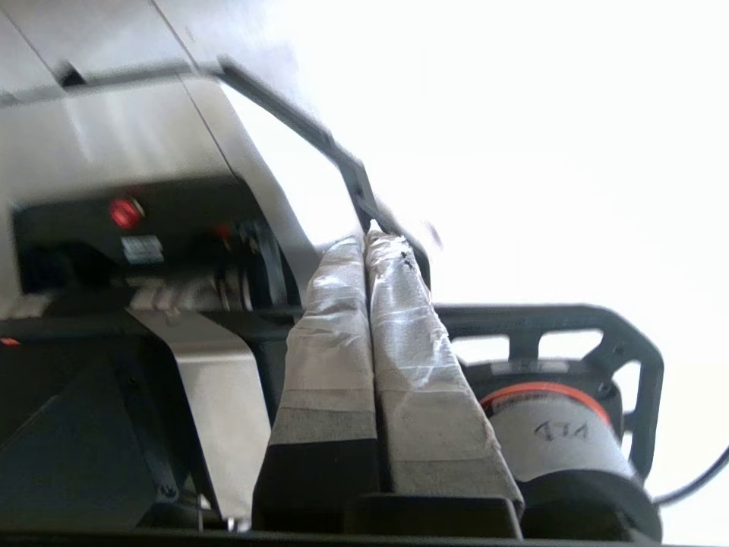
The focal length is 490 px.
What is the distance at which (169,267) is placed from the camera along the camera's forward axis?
1.735 ft

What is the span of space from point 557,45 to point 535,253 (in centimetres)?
28.7

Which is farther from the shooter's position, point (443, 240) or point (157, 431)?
point (443, 240)

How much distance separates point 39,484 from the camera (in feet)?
0.80

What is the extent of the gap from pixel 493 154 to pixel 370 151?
0.561ft

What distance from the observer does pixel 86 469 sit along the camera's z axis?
0.28 meters

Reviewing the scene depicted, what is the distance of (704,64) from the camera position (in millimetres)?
651

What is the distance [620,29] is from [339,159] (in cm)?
41.9

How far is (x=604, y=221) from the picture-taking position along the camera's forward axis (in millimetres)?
752

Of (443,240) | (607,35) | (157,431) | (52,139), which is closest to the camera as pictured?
(157,431)

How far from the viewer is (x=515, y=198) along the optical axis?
28.67 inches

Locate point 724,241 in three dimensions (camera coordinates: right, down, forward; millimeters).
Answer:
(578, -52, 833)

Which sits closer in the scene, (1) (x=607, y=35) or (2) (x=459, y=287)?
(1) (x=607, y=35)

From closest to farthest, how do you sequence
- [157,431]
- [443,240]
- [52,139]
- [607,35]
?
[157,431]
[52,139]
[607,35]
[443,240]

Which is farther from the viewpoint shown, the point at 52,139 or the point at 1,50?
the point at 1,50

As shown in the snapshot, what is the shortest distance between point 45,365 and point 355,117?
20.19 inches

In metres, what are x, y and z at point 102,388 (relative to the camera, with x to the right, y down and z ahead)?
(-0.165, 0.073, 0.295)

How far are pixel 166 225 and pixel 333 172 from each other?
0.594ft

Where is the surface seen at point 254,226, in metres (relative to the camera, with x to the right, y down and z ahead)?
(-0.112, -0.048, 0.492)

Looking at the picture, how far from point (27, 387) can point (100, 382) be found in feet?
0.13

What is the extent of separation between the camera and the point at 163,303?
0.40 metres

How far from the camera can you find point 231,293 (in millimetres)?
573
